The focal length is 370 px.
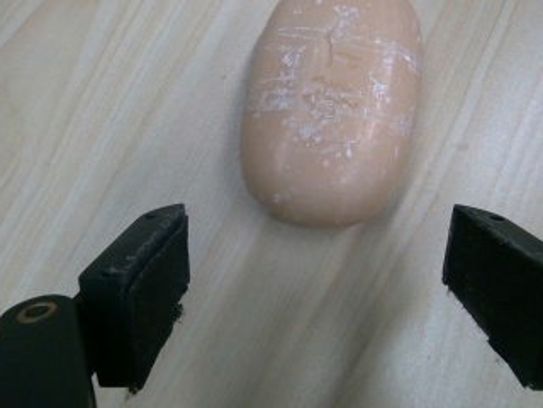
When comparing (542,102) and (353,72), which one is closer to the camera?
(353,72)

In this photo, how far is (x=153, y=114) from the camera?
0.490ft

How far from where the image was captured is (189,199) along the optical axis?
14.3cm

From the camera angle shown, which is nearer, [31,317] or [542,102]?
[31,317]

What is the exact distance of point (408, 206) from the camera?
0.446ft

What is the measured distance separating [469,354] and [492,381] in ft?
0.039

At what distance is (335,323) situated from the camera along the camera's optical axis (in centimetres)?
13.2

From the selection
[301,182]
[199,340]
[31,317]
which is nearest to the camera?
[31,317]

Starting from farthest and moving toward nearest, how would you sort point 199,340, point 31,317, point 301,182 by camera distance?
1. point 199,340
2. point 301,182
3. point 31,317

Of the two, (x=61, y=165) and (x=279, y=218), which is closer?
(x=279, y=218)

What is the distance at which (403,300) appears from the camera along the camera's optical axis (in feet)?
0.431

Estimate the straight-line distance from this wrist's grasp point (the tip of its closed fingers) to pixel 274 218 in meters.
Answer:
0.029

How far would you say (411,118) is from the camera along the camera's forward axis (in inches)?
4.74

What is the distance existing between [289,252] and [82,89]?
10.8 centimetres

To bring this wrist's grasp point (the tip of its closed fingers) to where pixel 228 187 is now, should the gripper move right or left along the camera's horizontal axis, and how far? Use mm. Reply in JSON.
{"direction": "left", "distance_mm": 30}

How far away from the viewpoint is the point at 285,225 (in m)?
0.139

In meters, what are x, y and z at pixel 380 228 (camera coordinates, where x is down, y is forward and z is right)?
(0.009, 0.136, 0.041)

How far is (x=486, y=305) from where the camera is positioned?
7.9cm

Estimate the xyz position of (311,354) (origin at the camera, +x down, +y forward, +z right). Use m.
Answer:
(0.054, 0.131, 0.014)

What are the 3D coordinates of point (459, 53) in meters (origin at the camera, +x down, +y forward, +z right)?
(-0.060, 0.143, 0.074)

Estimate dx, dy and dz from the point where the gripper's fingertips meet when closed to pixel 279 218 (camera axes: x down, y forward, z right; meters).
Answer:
(-0.003, 0.013, -0.011)

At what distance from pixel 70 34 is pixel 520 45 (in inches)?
7.24

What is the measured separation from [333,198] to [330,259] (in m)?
0.030

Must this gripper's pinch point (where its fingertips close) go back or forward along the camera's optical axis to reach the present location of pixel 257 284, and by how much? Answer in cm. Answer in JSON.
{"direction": "forward", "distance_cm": 2.3}

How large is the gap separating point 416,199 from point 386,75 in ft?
0.155

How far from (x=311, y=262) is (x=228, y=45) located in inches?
3.69

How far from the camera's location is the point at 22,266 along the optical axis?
14.5 cm
